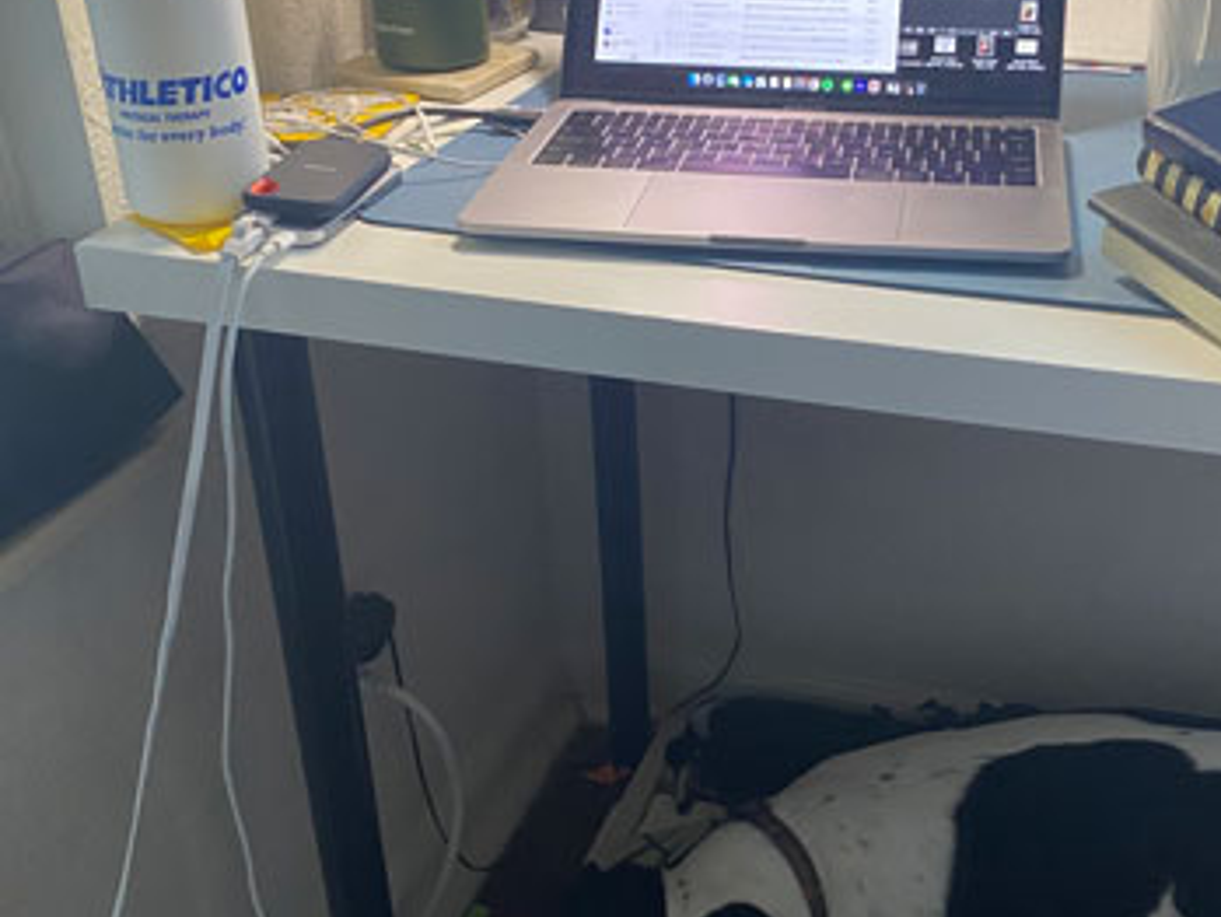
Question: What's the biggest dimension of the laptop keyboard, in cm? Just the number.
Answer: 26.3

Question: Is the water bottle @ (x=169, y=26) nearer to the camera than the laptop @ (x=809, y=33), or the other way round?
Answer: water bottle

